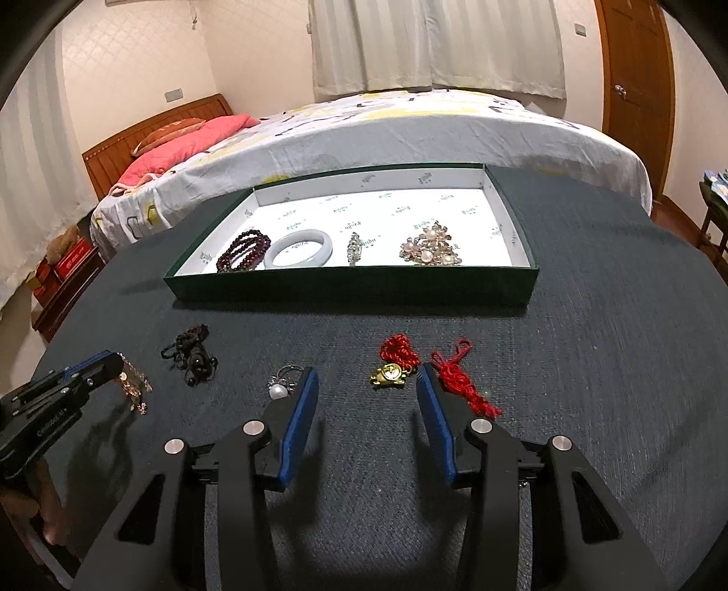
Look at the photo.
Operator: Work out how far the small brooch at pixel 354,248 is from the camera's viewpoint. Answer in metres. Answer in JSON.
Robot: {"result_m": 0.252}
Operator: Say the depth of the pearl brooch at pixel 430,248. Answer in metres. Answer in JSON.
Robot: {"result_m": 0.219}
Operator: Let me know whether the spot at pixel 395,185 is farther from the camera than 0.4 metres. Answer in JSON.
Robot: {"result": false}
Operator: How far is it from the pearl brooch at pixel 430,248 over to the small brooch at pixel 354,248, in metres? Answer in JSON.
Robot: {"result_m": 0.072}
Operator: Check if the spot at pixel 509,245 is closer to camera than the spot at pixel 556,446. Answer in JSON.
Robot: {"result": false}
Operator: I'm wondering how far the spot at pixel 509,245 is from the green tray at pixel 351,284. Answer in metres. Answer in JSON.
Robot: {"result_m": 0.141}
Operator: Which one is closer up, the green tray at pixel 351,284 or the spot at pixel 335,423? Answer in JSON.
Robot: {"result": "spot at pixel 335,423"}
